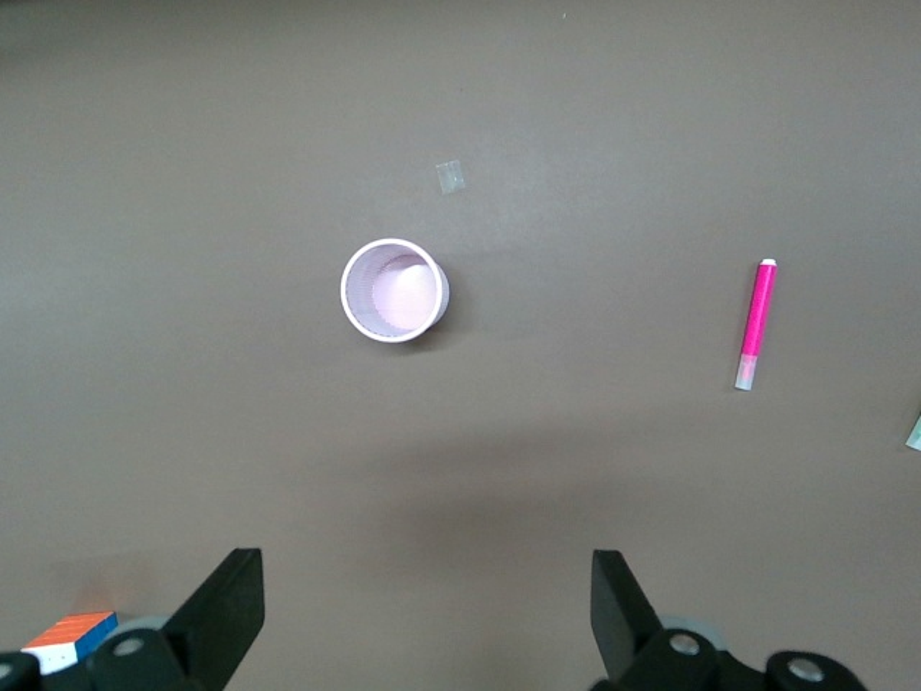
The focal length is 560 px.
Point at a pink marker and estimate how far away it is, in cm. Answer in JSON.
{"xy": [763, 291], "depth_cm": 54.7}
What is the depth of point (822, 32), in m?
0.53
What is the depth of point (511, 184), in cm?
56.0
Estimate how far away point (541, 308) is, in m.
0.57
